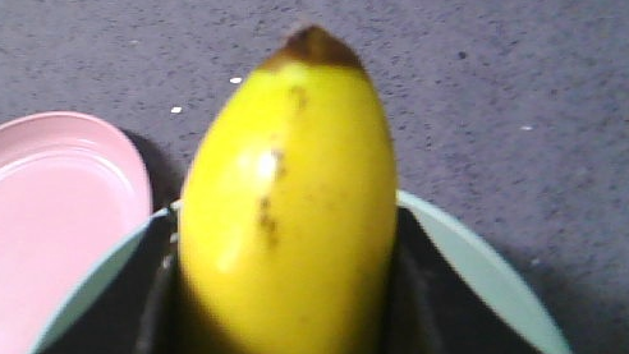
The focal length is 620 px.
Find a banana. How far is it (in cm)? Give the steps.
Location: (289, 211)
Edge pixels: (181, 214), (395, 221)
Size in the image = √((395 − 181)² + (221 − 214)²) = 214 px
Actual size ≈ 3.2 cm
Distance = focal length × actual size ÷ size in the image = 620 × 3.2 ÷ 214 = 9.3 cm
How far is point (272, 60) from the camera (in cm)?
10.0
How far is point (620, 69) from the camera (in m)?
0.328
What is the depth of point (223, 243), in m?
0.087
